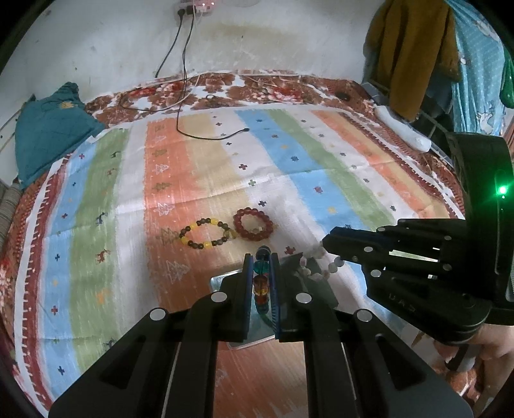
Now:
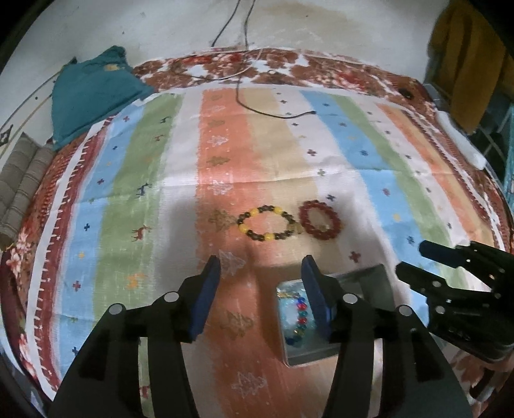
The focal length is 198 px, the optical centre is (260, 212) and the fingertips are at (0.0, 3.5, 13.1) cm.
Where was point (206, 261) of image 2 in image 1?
[156, 271]
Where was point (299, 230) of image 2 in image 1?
[234, 235]
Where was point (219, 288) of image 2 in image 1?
[170, 292]
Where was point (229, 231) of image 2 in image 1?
[174, 244]
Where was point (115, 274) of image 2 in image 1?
[85, 295]
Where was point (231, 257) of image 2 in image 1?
[177, 265]
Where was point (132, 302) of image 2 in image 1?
[102, 316]
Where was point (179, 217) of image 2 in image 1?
[132, 238]
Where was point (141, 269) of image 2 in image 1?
[106, 287]
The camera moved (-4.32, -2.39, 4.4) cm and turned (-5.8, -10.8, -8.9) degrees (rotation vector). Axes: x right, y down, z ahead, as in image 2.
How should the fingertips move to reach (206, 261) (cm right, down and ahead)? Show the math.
Same point in image 1: (156, 271)
Lens distortion: too large to triangulate
Depth by eye ≈ 25.1 cm
Right of the camera ≈ -7.2 cm
Down from the camera ≈ 6.6 cm
Offset = (right, down, depth) - fingertips = (-7.2, 6.6, 25.1) - (0.0, 3.5, 13.1) = (-7.2, 3.1, 12.0) cm
Between the fingers? no
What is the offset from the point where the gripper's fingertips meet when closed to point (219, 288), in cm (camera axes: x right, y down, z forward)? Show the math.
Same point in image 1: (170, 292)
Lens distortion: too large to triangulate
Depth by eye ≈ 23.2 cm
Right of the camera ≈ -5.1 cm
Down from the camera ≈ 9.5 cm
Offset = (right, down, depth) - fingertips = (-5.1, 9.5, 23.2) - (0.0, 3.5, 13.1) = (-5.1, 6.0, 10.1) cm
Between the fingers? no
